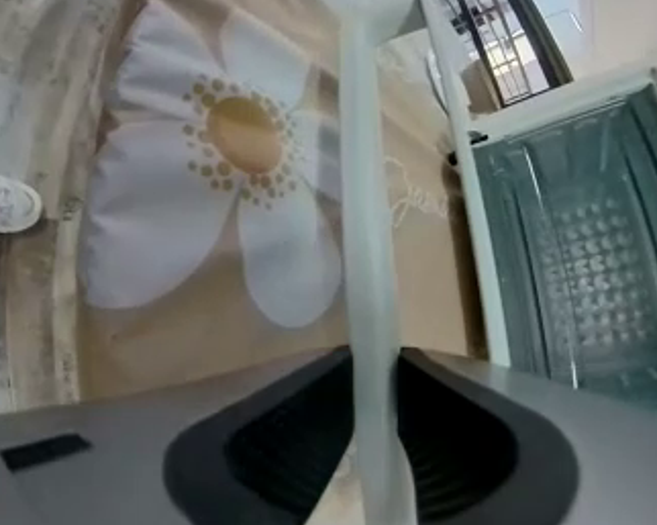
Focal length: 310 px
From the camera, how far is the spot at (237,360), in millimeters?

140 millimeters

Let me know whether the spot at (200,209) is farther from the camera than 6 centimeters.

yes

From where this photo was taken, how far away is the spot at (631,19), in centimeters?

223.8 centimeters

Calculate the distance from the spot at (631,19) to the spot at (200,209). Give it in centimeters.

596.6 centimeters

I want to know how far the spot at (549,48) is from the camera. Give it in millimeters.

647 millimeters

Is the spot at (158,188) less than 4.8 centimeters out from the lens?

no

